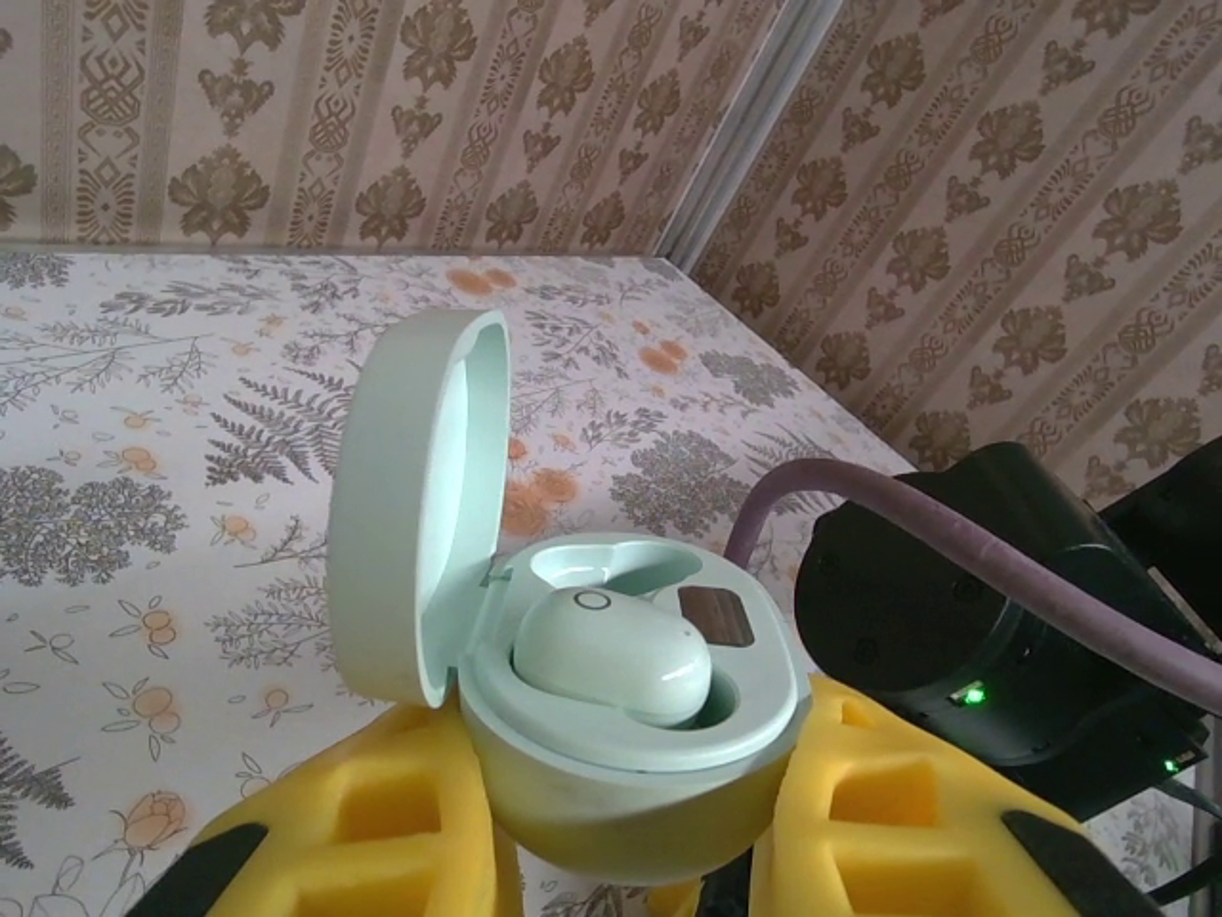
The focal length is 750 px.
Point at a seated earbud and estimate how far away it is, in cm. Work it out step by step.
Location: (608, 656)
Edges: (521, 622), (709, 682)
Size in the image = √((709 − 521)² + (682 − 622)²) = 197 px
Real size ≈ 2.1 cm
Depth = focal length × real size ÷ size in the image = 750 × 2.1 ÷ 197 = 8.0 cm
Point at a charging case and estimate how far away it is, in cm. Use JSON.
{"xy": [640, 755], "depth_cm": 6.6}
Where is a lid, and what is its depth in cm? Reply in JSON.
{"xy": [417, 518], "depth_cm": 6.1}
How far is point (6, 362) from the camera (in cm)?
36.1
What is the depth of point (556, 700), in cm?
7.3
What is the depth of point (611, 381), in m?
0.62
